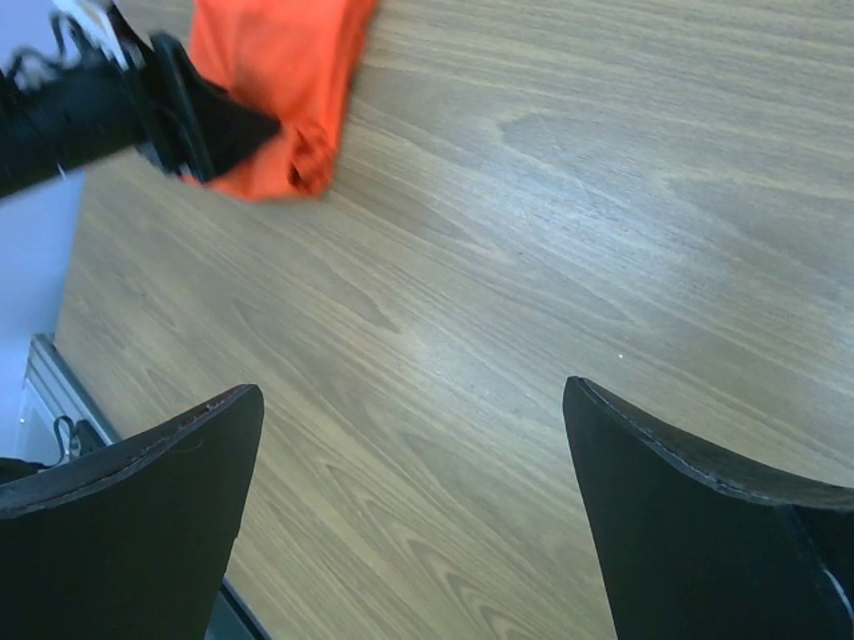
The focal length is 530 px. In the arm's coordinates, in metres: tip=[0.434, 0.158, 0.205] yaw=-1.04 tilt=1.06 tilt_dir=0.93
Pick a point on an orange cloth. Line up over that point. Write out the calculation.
Orange cloth: pixel (283, 56)
Going straight down, the gripper lands at: (602, 372)
Error right in the picture ≈ -0.224 m
Error up in the picture ≈ 0.244 m
Picture right, in the arm's axes = (cos(yaw), sin(yaw)) = (cos(-1.04), sin(-1.04)) = (0.506, -0.862)
Picture up, in the arm's axes = (-sin(yaw), cos(yaw)) = (0.862, 0.506)
Move = error right × picture right + error up × picture up = -0.224 × (0.506, -0.862) + 0.244 × (0.862, 0.506) = (0.097, 0.317) m
New position = tip + move = (0.434, 0.158) + (0.097, 0.317) = (0.531, 0.475) m
Length of the move = √(0.097² + 0.317²) = 0.332 m
Already lined up (within 0.02 m)? 0.332 ≥ 0.02, so no
